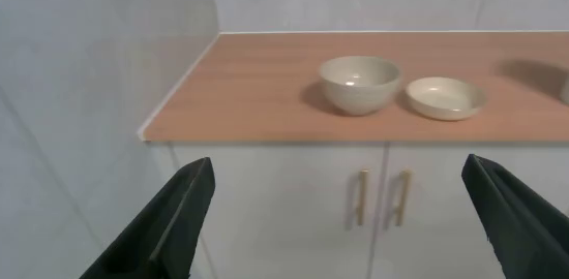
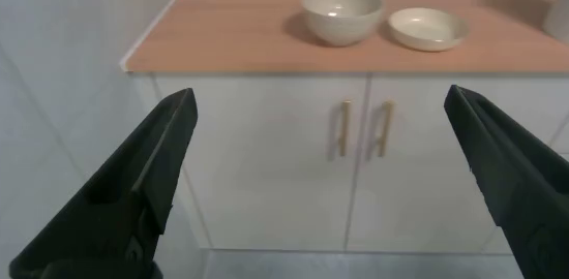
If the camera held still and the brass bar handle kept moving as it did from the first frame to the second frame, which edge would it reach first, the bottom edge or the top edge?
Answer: the top edge
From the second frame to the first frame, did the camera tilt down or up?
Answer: up
